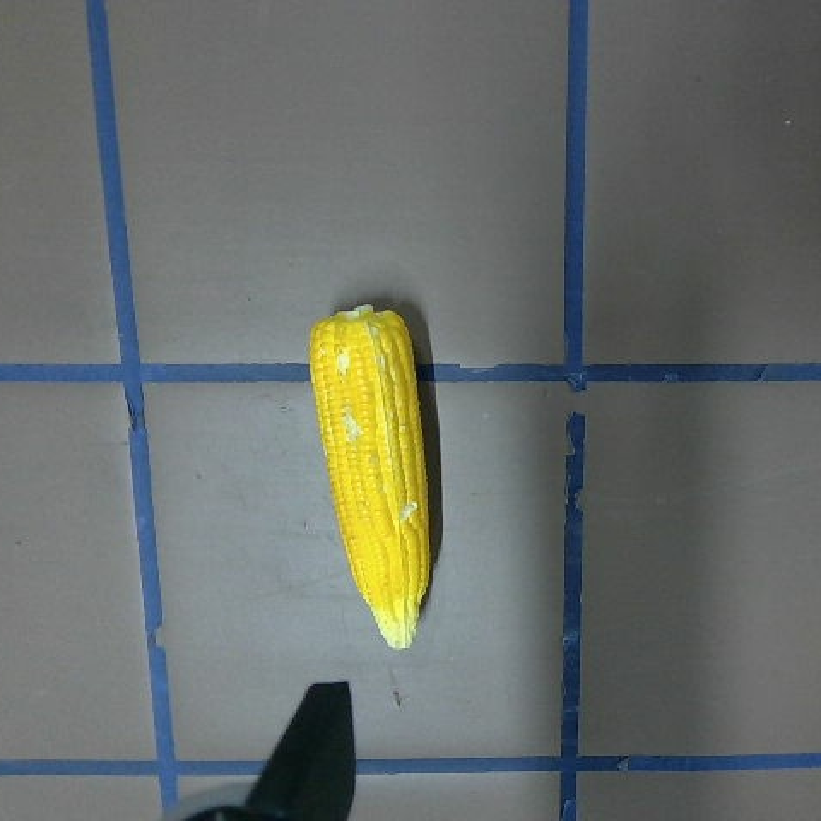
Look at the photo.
Input: How far away is the corn at 360,349 from the hand's fingertips?
Output: That's about 9.9 inches.
